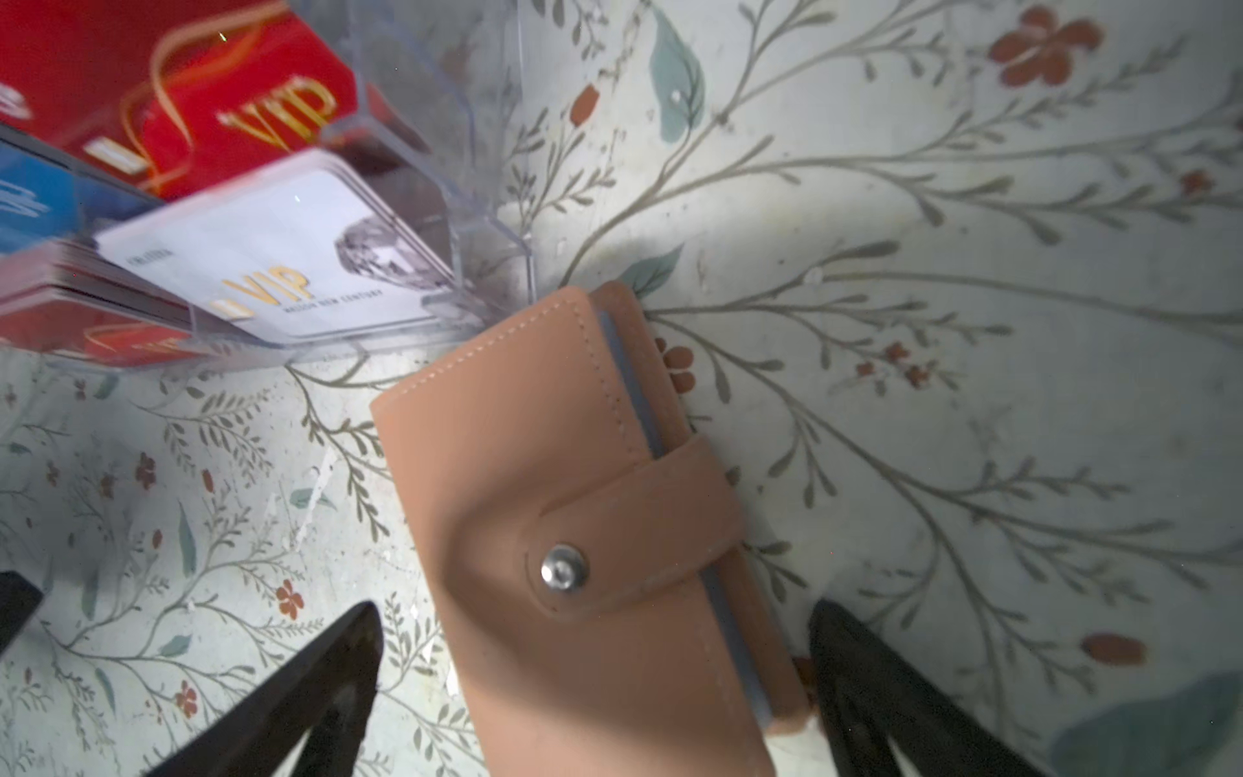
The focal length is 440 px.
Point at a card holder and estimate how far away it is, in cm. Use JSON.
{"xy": [602, 686], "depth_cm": 9.3}
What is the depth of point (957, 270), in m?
0.086
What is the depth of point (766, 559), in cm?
10.0
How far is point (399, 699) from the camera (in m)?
0.144
